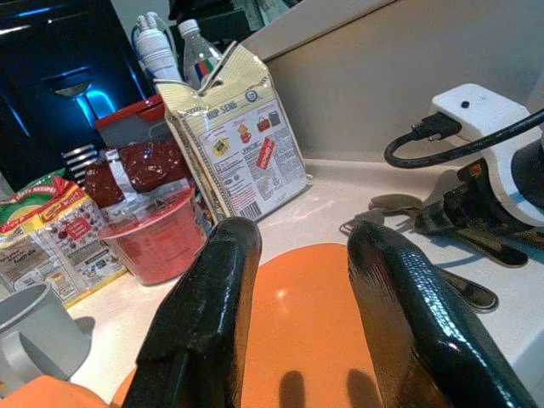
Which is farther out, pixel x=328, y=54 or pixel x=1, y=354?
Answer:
pixel x=328, y=54
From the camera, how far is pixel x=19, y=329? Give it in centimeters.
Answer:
28.7
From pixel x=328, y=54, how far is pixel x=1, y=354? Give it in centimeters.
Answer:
43.2
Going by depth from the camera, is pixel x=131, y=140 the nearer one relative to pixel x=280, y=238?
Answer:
no
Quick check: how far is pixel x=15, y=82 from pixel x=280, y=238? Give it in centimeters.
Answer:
47.5
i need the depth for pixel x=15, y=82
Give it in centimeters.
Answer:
52.4
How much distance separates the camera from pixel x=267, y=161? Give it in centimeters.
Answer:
48.3
